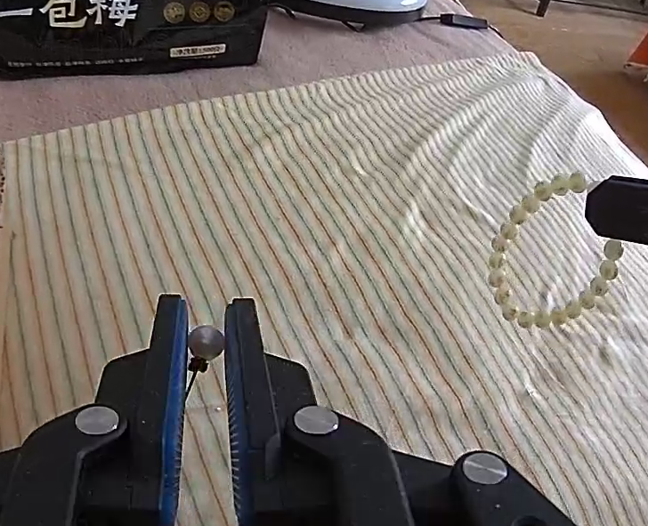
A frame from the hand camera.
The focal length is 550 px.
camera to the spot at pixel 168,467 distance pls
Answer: 76 millimeters
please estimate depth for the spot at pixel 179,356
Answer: 98 millimeters
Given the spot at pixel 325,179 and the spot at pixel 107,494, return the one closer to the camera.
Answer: the spot at pixel 107,494
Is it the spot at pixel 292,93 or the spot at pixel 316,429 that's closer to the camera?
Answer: the spot at pixel 316,429
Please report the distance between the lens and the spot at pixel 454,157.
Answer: 411 millimeters
